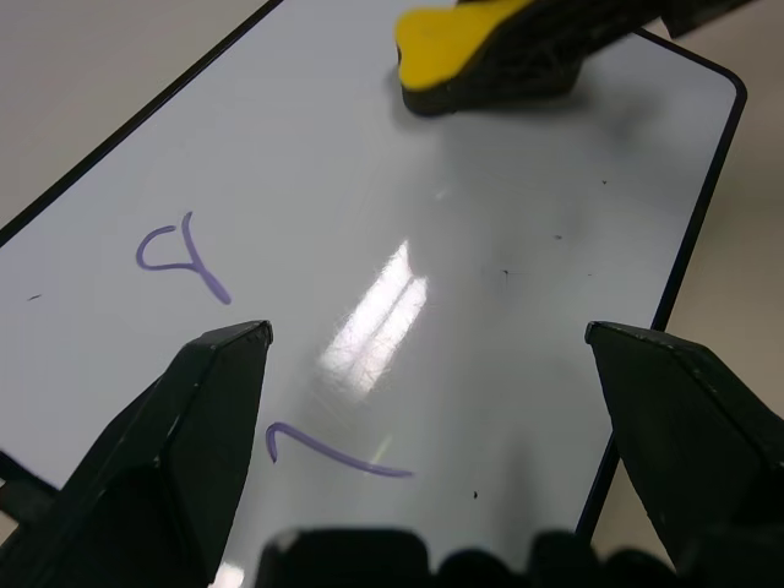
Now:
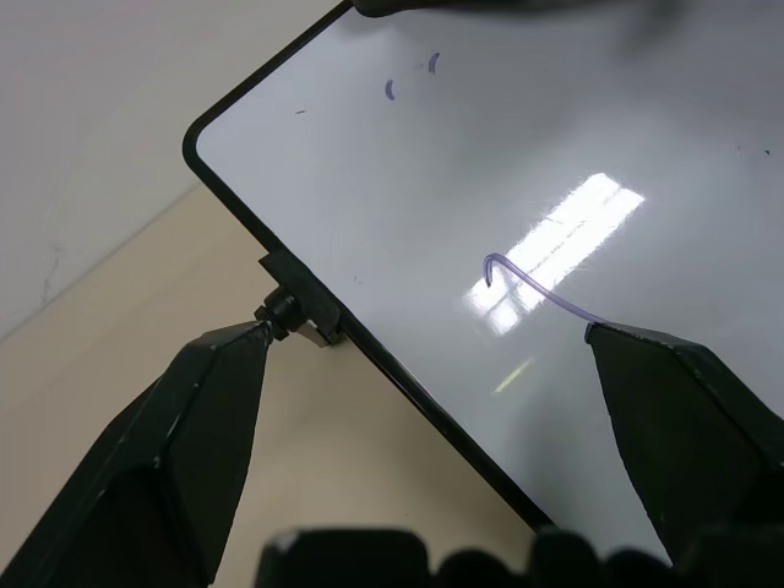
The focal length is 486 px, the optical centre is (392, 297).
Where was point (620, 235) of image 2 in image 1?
[399, 373]
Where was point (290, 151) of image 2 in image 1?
[28, 346]
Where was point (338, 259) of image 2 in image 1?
hidden
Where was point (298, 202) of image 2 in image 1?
[42, 408]
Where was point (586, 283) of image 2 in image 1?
[374, 431]
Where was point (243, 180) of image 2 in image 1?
out of view
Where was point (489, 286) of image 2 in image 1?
[275, 460]
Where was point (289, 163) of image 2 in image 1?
[28, 362]
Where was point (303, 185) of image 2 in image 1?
[47, 386]
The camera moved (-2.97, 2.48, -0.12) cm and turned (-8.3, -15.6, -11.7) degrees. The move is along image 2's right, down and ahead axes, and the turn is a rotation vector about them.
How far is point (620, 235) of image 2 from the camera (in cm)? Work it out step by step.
Match in image 1: (399, 373)
Lens distortion: small
Corrected for the turn = (399, 373) rotated by (8.3, 15.6, 11.7) degrees = (525, 317)
Disparity in x = 525 - 620 = -95 px
Pixels from centre = 525 - 392 = 133 px
Depth = (focal length * move right - pixels from centre * move ahead) / disparity = (486 * (-2.97) - 133 * (-0.12)) / (-95) = (-1443.42 - (-15.96)) / (-95) = -1427.46 / (-95) = 15.0 cm
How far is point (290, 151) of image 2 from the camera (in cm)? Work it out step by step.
Match in image 1: (28, 346)
Lens distortion: small
Corrected for the turn = (28, 346) rotated by (8.3, 15.6, 11.7) degrees = (206, 221)
Disparity in x = 206 - 290 = -84 px
Pixels from centre = 206 - 392 = -186 px
Depth = (focal length * move right - pixels from centre * move ahead) / disparity = (486 * (-2.97) - (-186) * (-0.12)) / (-84) = (-1443.42 - 22.32) / (-84) = -1465.74 / (-84) = 17.4 cm
